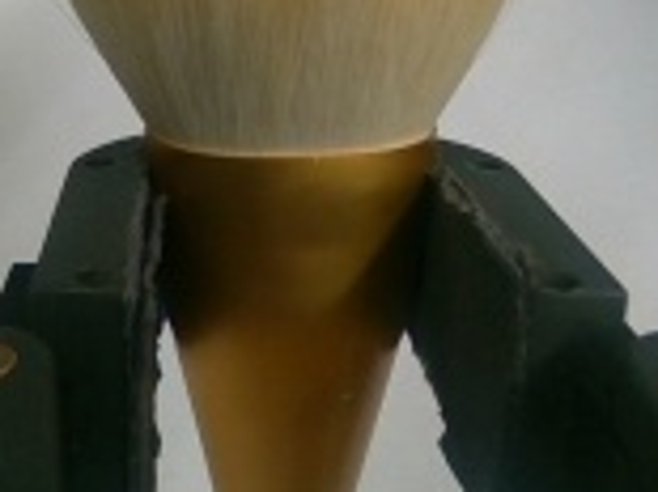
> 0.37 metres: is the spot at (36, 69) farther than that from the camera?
nope
